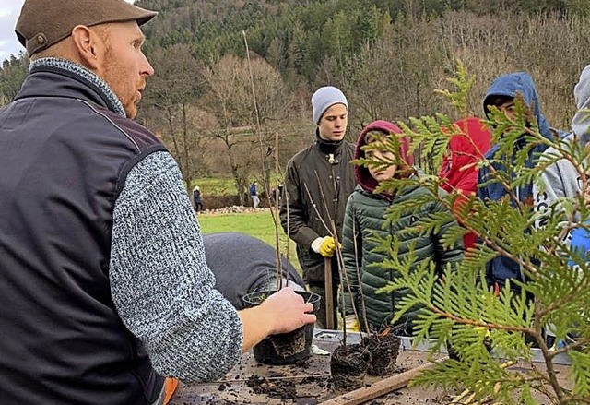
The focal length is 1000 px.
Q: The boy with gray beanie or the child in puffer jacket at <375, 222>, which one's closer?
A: The child in puffer jacket.
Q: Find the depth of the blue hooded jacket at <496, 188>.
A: 3.44 m.
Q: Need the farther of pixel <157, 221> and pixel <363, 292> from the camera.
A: Pixel <363, 292>.
